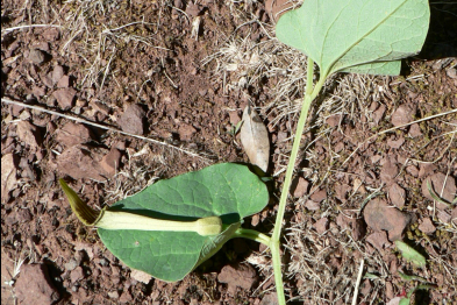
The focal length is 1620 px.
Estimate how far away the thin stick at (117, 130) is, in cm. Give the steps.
Endpoints: (1, 98), (209, 157)
Real size ~ 6.2 cm
Apparent size = sqrt((209 - 1)**2 + (157 - 98)**2) = 216 px
Depth = focal length * real size / apparent size = 1620 * 6.2 / 216 = 46.5 cm
